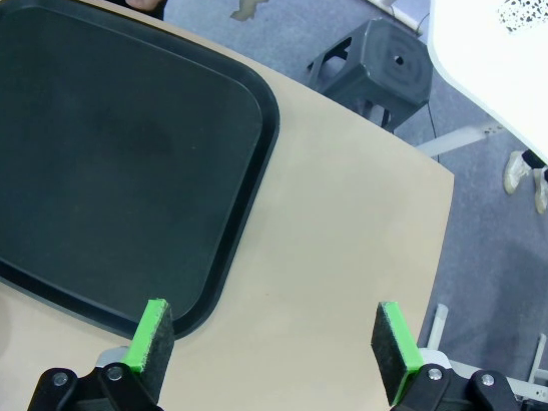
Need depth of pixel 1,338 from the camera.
246 mm
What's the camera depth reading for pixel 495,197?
1578 mm
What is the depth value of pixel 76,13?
294 mm
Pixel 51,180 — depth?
277 mm
